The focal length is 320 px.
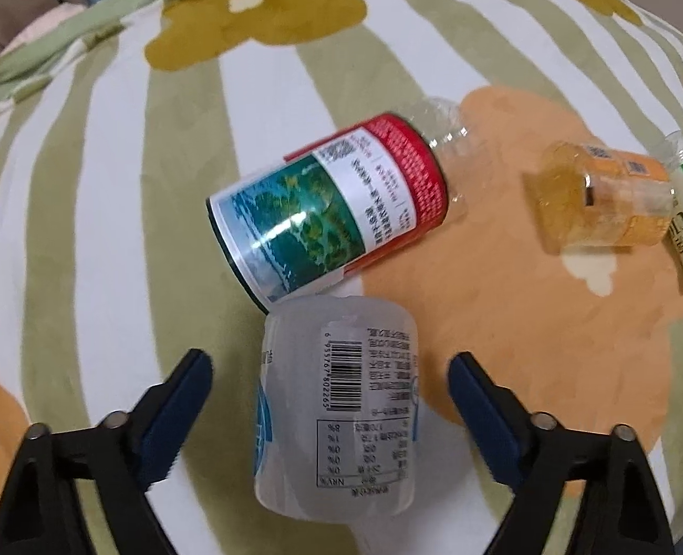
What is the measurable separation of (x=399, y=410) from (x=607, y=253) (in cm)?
17.1

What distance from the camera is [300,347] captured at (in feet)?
0.31

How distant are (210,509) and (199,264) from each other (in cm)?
13.1

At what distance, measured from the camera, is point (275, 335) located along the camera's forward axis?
0.10 metres

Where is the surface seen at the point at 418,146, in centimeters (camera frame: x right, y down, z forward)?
(3.0, -5.0, 11.5)

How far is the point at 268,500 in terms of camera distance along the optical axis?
3.21 inches

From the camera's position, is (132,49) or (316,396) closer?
(316,396)

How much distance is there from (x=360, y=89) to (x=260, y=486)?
235mm

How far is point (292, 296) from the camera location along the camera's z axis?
117 millimetres

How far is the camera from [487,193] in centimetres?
17.3

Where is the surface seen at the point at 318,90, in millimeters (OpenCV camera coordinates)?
(-15, -132, 203)

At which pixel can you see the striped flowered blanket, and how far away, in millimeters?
[68, 165], 190 millimeters

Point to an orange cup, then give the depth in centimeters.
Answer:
(599, 203), 11.6 centimeters

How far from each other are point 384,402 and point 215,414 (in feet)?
0.30

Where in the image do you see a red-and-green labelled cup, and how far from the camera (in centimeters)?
(332,208), 11.0 centimeters

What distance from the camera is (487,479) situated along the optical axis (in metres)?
0.12

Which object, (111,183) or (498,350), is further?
(111,183)

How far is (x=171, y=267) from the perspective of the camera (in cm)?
16.4

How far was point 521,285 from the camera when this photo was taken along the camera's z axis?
0.504 ft

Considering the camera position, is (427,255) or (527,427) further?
(427,255)

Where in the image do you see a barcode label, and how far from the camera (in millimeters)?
(339, 413), 86 millimeters
